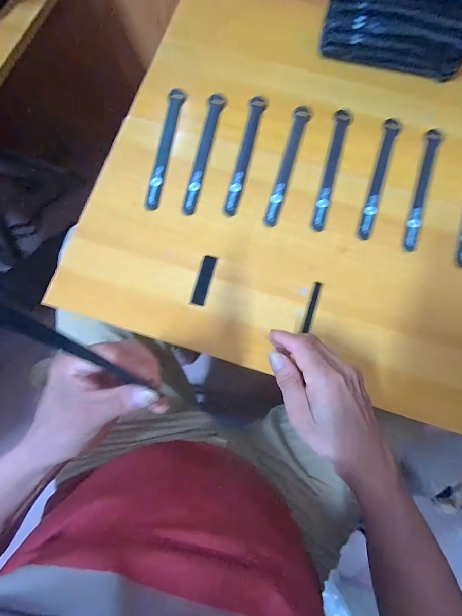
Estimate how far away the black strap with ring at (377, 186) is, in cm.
41.3
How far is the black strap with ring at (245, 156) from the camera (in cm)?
41.6
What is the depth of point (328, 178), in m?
0.412
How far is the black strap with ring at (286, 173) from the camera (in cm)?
41.6
